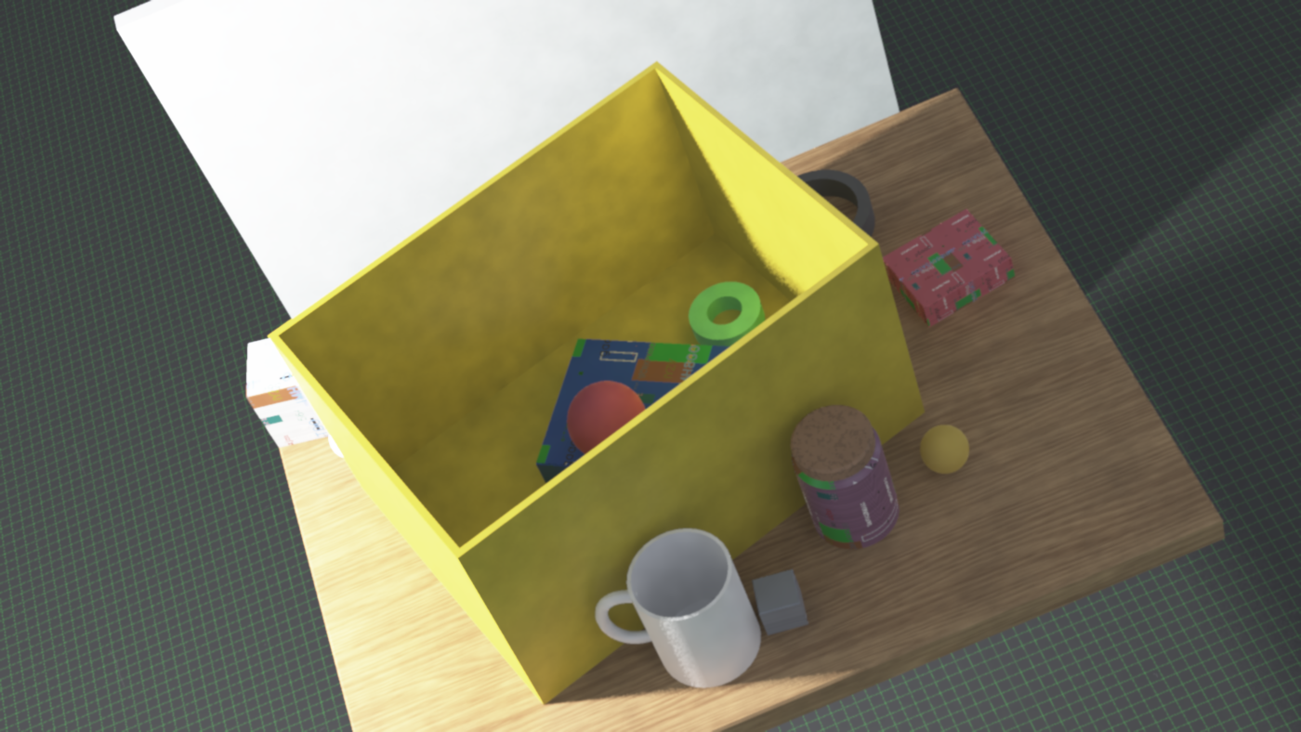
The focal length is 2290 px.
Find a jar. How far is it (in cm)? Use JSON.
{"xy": [844, 477], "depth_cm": 176.7}
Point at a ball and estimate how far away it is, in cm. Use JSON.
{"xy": [600, 412], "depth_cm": 187.6}
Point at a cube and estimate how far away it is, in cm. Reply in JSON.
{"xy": [780, 602], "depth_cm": 179.5}
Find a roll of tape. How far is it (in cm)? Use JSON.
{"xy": [721, 303], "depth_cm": 202.3}
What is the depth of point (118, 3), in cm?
403.6
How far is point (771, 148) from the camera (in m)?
2.59
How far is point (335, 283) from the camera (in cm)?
253.8
